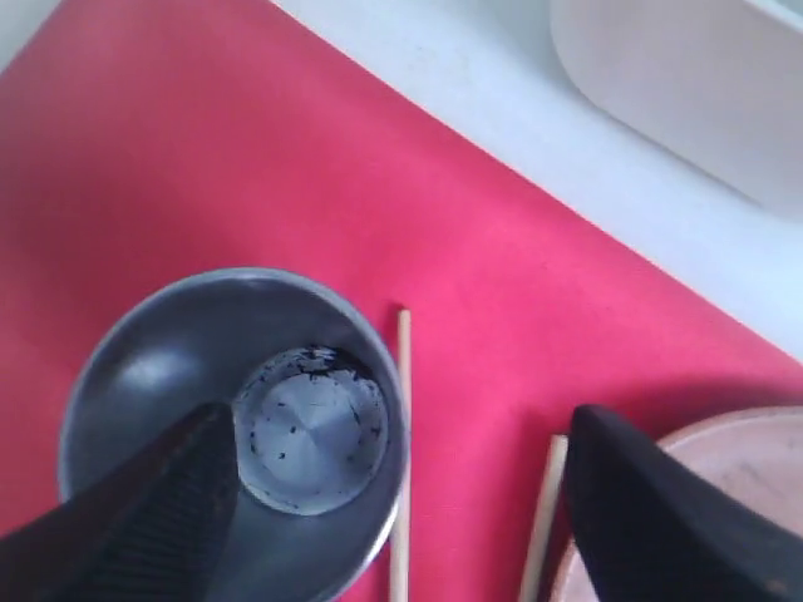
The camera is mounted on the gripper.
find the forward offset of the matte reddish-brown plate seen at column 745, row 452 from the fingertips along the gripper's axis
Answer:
56 mm
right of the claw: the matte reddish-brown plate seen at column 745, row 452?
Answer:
yes
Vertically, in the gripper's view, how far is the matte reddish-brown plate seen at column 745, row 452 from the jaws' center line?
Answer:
down 42 mm
